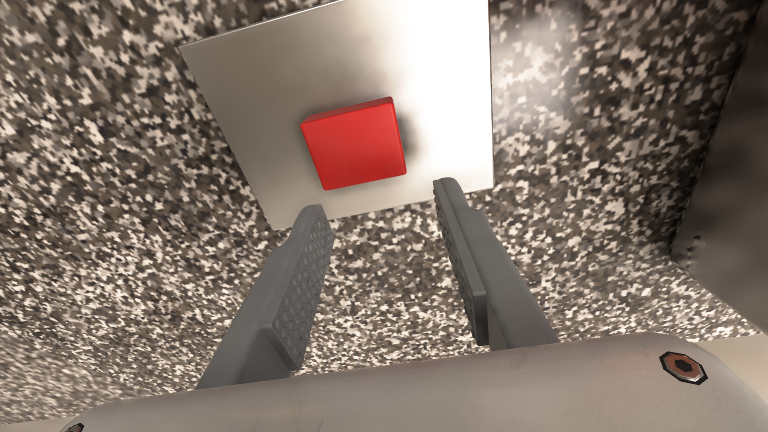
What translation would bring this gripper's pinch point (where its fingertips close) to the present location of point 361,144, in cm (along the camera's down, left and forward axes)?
(-3.1, 1.0, 0.4)

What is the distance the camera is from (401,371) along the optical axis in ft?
0.15

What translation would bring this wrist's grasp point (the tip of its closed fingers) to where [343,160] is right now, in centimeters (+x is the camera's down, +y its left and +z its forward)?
(-2.4, 2.1, 0.9)

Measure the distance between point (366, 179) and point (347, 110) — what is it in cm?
3.8

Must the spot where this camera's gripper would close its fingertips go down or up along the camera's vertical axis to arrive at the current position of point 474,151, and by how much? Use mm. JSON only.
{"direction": "up", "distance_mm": 33}

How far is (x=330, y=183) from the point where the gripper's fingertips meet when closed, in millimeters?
35

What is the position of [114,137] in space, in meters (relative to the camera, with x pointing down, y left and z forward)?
(-0.053, 0.181, 0.190)

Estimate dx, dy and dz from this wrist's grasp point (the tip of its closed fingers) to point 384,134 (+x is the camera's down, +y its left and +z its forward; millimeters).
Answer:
(-36, -2, 2)

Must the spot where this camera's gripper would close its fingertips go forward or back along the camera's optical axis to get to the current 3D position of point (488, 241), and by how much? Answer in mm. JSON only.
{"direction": "back", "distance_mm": 62}

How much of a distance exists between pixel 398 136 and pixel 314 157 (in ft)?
0.15

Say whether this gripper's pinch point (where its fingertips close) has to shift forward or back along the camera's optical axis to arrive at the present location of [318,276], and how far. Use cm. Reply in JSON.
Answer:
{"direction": "back", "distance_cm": 3.2}

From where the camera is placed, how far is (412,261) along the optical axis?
0.800ft

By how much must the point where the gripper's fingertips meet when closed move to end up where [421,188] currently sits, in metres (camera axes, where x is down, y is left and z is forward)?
(-0.011, -0.027, 0.042)

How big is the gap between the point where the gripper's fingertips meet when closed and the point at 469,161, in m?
0.07

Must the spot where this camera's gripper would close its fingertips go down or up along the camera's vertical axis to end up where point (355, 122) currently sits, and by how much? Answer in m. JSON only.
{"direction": "up", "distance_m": 0.041}

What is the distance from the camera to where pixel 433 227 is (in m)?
0.23

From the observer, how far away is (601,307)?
27.2 centimetres

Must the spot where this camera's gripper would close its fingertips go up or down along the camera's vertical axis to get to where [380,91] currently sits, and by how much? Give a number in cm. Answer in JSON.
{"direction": "up", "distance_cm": 6.2}

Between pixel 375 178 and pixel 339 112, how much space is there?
4.0 centimetres

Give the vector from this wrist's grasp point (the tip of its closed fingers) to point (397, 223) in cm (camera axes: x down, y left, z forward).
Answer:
(1.3, -1.2, 7.8)
